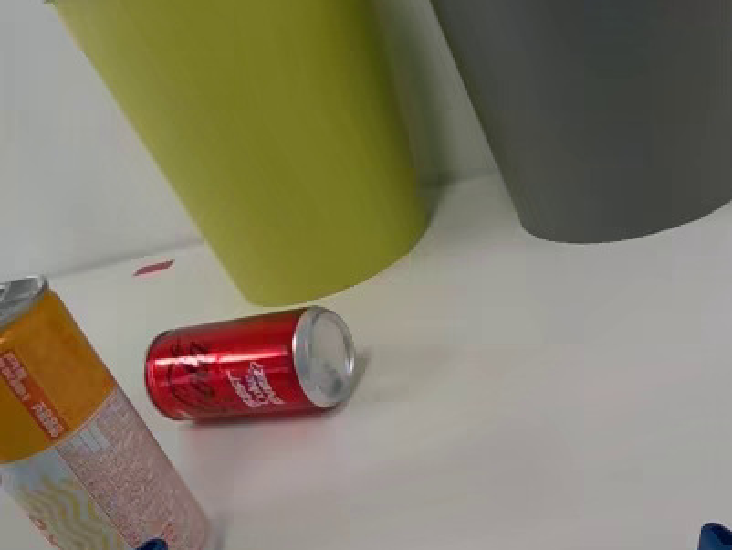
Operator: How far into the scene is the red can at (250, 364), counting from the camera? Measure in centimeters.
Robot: Approximately 34.8 cm.
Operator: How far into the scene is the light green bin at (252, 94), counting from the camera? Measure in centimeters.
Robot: Approximately 42.0 cm.
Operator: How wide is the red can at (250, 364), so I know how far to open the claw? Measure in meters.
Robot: About 0.053 m across.
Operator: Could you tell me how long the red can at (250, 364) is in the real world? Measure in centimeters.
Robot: It's about 11.3 cm long.
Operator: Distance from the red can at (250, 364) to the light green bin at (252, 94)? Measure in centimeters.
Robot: It's about 17.4 cm.
